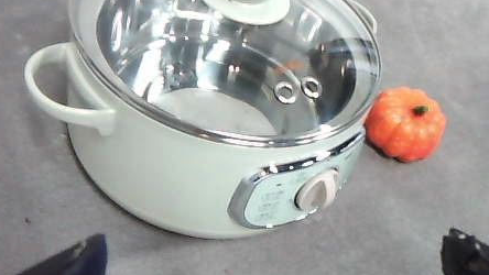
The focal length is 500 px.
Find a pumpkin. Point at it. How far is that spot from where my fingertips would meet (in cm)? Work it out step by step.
Where the fingertips would meet: at (276, 247), depth ~ 13.3 cm
Pumpkin: at (404, 123), depth ~ 50.6 cm
Ahead = object depth - fingertip depth = 50.6 - 13.3 = 37.3 cm
Right of the fingertips ~ 12.9 cm
Down from the fingertips ~ -5.0 cm
Distance = sqrt(ahead**2 + right**2 + down**2) = sqrt(37.3**2 + 12.9**2 + (-5.0)**2) = 39.8 cm
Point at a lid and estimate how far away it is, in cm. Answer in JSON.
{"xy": [262, 69], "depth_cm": 49.9}
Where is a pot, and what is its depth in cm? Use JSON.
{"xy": [220, 69], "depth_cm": 51.0}
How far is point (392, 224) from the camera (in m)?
0.482
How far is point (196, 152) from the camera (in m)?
0.316
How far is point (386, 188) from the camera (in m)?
0.510
